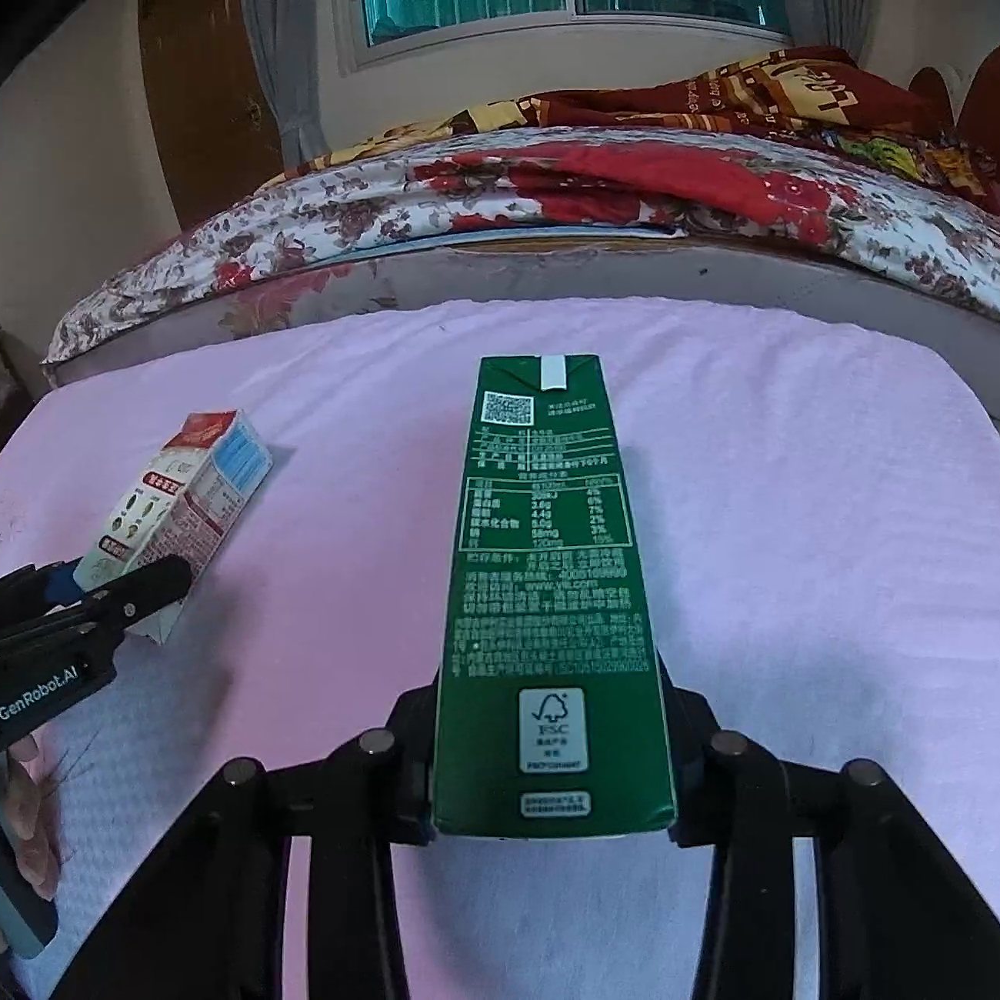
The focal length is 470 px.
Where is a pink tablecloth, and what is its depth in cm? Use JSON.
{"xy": [851, 538], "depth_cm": 14.7}
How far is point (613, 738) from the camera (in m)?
0.069
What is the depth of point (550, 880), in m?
0.095
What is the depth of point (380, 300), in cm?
33.9
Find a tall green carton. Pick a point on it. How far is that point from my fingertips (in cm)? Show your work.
Where the fingertips would meet: at (551, 661), depth: about 12.9 cm
Tall green carton: at (548, 584), depth: about 8.7 cm
Forward = object depth - fingertip depth = 8.7 - 12.9 = -4.2 cm
Right of the fingertips: about -0.1 cm
Down from the fingertips: about -2.7 cm
Distance = sqrt(forward^2 + right^2 + down^2) = sqrt((-4.2)^2 + (-0.1)^2 + (-2.7)^2) = 5.0 cm
